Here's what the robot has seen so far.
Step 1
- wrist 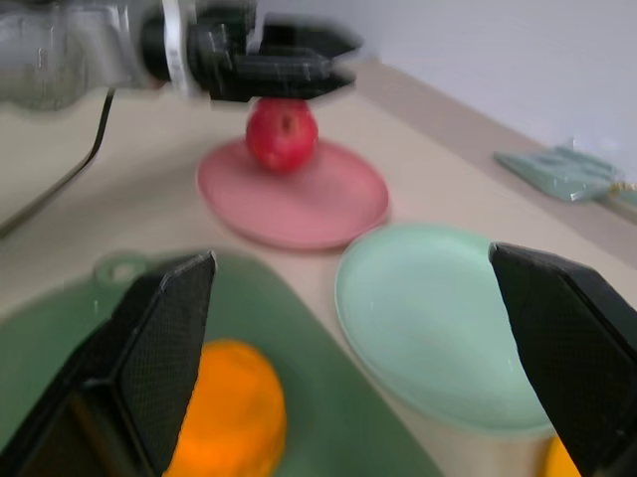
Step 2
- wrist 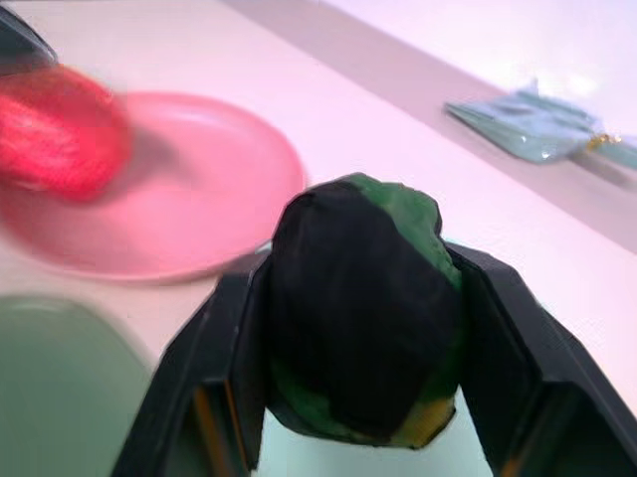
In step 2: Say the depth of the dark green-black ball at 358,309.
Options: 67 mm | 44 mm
67 mm

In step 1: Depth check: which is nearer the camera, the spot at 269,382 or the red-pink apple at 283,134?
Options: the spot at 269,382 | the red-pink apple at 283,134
the spot at 269,382

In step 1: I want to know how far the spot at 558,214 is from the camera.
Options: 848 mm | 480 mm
480 mm

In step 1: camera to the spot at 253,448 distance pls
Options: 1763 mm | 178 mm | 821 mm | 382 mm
178 mm

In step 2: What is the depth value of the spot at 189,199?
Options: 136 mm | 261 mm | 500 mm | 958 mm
261 mm

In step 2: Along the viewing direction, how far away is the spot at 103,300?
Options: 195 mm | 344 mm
195 mm

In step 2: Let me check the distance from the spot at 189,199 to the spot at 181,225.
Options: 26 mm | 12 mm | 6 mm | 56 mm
26 mm

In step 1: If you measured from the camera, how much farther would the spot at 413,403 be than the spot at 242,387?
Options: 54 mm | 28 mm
54 mm

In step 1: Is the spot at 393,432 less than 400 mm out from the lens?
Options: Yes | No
Yes

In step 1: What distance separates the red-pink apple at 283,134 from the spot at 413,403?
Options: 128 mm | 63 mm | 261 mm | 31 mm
261 mm

